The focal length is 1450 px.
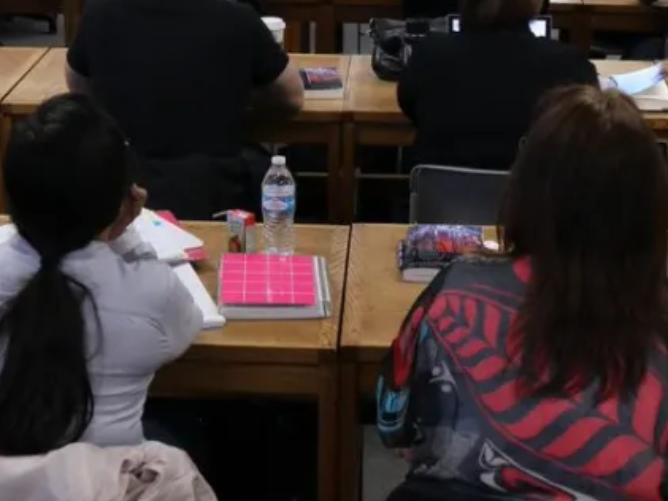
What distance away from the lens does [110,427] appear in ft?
7.11

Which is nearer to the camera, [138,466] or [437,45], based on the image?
[138,466]

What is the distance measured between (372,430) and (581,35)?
225cm

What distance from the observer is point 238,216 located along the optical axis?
291cm

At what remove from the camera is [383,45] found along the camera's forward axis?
4344mm

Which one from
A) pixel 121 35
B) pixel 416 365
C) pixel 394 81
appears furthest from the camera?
pixel 394 81

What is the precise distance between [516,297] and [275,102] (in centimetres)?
208

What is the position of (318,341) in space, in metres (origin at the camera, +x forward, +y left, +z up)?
(2.53, 0.03, -0.16)

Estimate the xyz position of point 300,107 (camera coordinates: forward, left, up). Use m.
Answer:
(3.95, 0.09, 0.39)

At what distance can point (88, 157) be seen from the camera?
207 cm

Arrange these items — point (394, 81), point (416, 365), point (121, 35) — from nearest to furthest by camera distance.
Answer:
point (416, 365)
point (121, 35)
point (394, 81)

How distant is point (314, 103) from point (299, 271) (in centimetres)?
138

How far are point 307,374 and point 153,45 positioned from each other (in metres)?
1.25

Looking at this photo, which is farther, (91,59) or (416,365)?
(91,59)

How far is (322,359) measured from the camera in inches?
99.7

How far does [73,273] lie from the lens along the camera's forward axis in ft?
6.97

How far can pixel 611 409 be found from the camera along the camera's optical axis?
1.86 m

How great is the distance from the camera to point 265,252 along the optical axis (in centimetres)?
286

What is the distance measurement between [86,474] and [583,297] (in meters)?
0.69

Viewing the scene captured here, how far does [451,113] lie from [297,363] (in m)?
1.20

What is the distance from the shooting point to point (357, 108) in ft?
13.2

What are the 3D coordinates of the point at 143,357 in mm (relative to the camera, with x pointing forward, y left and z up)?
(2168, 281, -158)
